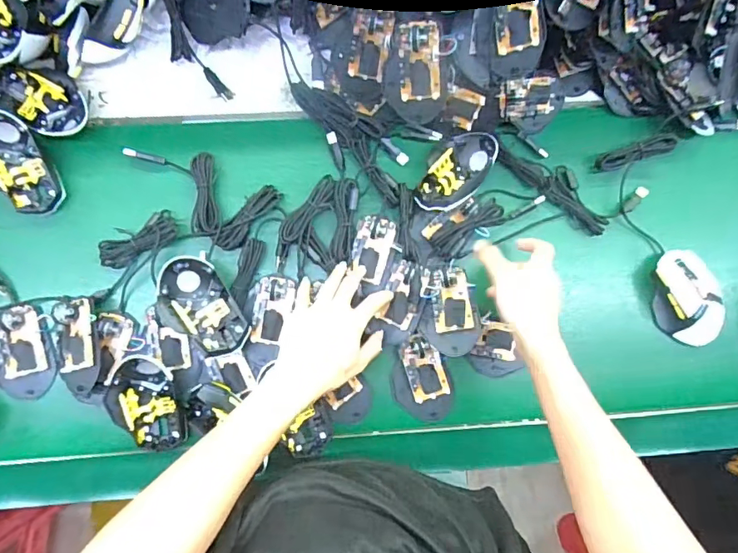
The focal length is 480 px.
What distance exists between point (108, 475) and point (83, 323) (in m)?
0.183

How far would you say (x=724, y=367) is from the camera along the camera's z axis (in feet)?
2.040

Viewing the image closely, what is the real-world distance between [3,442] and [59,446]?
0.063 m

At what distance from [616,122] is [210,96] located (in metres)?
0.520

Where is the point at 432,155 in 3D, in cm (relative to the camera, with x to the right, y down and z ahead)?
(7.8, -15.1, 59.7)

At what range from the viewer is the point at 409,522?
0.376m

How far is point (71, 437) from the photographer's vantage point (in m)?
0.553

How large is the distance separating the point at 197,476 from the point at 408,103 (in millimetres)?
446

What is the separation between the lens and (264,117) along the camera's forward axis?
23.73 inches

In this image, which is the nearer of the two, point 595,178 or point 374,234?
point 374,234

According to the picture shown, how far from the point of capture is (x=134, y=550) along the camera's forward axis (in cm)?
31.5

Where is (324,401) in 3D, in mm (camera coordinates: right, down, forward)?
(-54, 149, 567)

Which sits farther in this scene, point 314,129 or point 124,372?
point 314,129

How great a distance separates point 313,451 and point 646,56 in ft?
2.021

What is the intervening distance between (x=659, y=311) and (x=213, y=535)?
1.860 feet

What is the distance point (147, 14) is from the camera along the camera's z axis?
58.1 centimetres

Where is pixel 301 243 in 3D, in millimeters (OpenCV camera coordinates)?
(-81, -40, 575)

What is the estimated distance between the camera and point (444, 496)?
1.439 ft

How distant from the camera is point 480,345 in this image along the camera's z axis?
1.939 feet

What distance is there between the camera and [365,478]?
432 millimetres
